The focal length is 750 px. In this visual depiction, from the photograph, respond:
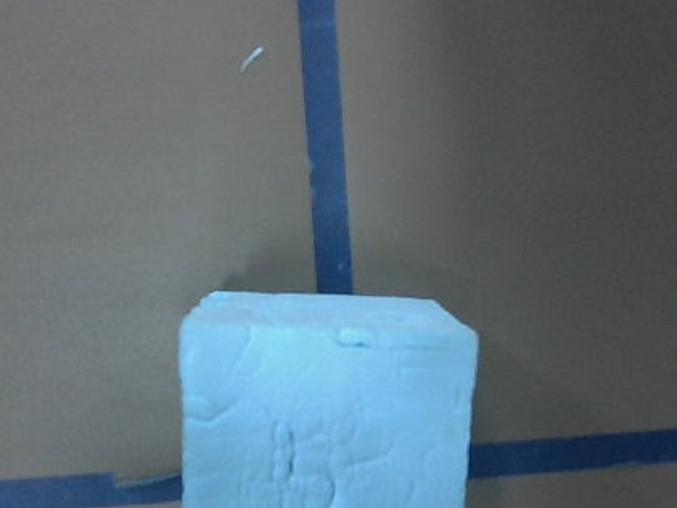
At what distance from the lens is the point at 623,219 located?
208mm

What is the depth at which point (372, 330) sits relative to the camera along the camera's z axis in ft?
0.485

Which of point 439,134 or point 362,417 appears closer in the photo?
point 362,417

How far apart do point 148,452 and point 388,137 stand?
109 millimetres

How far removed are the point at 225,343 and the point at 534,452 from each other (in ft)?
0.355

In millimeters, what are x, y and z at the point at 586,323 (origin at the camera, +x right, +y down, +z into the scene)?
(69, 20, 209)

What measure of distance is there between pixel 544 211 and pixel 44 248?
0.448 ft

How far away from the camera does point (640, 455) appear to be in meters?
0.212

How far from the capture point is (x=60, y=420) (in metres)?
0.204

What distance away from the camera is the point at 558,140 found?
20.6cm

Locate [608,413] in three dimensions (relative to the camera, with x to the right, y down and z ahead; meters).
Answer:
(0.077, 0.045, 0.211)

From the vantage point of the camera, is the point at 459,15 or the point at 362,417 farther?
the point at 459,15

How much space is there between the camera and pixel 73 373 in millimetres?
203

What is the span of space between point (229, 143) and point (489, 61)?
0.073m

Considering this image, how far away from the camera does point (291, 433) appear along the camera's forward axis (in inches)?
5.80

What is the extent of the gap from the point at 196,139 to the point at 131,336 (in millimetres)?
57

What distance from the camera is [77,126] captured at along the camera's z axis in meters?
0.199

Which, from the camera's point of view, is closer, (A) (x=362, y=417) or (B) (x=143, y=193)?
(A) (x=362, y=417)

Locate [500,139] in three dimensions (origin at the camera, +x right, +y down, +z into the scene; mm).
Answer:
(44, -31, 205)

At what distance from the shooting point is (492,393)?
0.209m

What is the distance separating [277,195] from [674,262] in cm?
11.2
